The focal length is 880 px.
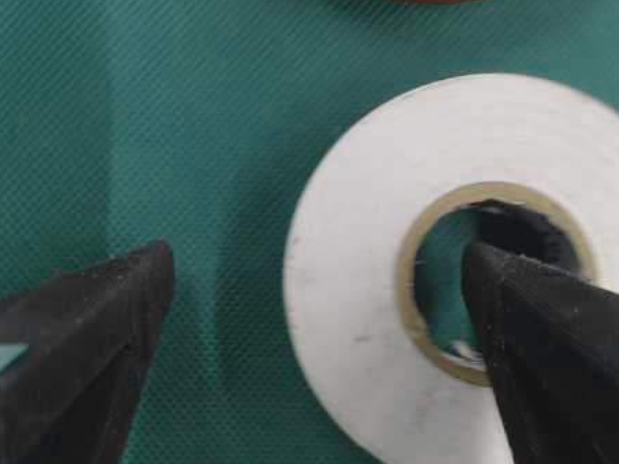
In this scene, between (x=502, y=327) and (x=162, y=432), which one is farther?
(x=162, y=432)

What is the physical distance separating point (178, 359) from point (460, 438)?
2.20 inches

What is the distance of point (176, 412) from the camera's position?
0.564 ft

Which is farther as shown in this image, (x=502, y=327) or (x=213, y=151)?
(x=213, y=151)

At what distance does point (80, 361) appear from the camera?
0.118 metres

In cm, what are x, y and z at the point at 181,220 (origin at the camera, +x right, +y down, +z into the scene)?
(-2.5, -0.2, 17.2)

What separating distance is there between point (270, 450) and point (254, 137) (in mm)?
62

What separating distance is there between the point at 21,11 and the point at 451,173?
89 millimetres

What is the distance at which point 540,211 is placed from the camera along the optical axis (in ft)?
0.515

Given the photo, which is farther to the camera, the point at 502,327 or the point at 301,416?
the point at 301,416

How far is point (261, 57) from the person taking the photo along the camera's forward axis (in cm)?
17.4

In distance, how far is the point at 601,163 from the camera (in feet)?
0.518

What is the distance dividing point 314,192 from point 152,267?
0.031 m

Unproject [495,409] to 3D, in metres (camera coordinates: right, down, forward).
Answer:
(0.033, 0.032, 0.157)

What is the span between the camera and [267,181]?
17.3 cm

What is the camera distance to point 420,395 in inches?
6.16

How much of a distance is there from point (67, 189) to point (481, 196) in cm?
7.9

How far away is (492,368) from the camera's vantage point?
15.0cm

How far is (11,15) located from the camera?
0.171 metres

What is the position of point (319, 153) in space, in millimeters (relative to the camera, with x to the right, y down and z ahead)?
(2, -15, 174)

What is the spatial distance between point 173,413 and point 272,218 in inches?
1.69
